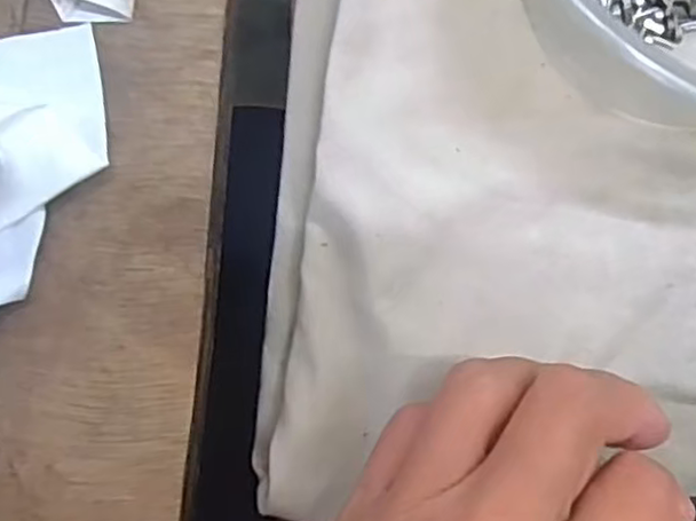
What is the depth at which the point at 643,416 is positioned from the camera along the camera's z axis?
185 millimetres

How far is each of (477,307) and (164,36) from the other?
0.361ft

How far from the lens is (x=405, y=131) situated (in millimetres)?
202

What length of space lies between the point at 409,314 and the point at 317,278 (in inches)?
1.09

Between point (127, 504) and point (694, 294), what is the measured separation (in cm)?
15.8

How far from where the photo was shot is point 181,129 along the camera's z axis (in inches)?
7.36

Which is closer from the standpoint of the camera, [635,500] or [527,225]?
[635,500]

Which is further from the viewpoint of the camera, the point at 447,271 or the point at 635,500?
the point at 447,271

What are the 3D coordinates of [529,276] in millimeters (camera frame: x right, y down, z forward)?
(50, 3, 208)

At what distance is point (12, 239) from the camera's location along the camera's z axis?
0.179m

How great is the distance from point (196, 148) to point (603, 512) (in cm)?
12.4

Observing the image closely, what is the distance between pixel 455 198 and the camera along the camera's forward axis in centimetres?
20.4

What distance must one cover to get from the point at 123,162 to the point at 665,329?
0.151 metres

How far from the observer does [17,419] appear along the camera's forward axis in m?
0.188

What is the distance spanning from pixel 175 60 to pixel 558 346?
0.127 metres

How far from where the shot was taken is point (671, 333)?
20.7 centimetres

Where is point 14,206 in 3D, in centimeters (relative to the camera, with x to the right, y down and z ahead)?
(-7.9, -1.4, 17.8)

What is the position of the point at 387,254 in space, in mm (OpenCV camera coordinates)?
(11, -3, 205)

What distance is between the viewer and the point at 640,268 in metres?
0.207

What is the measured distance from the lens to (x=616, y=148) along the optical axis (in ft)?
0.672
